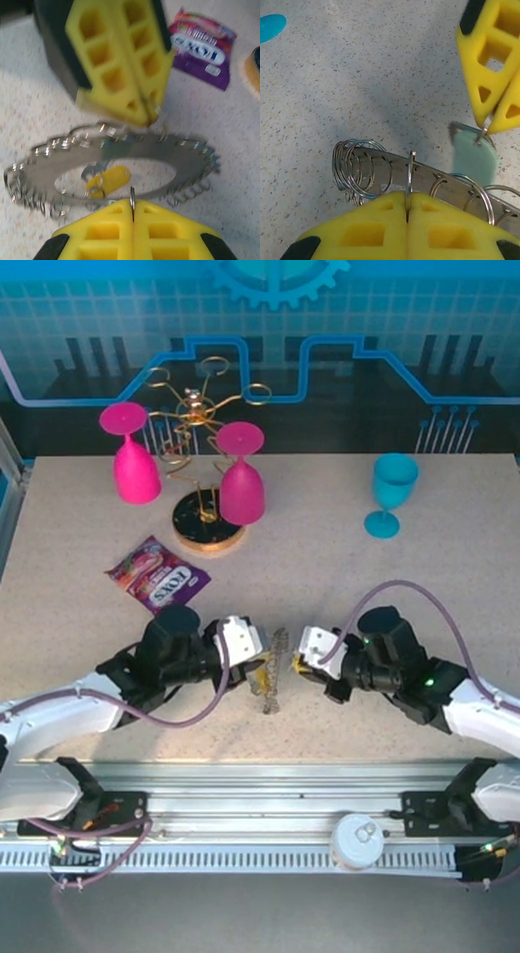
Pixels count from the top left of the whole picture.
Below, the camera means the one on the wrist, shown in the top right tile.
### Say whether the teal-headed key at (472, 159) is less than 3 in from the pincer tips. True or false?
true

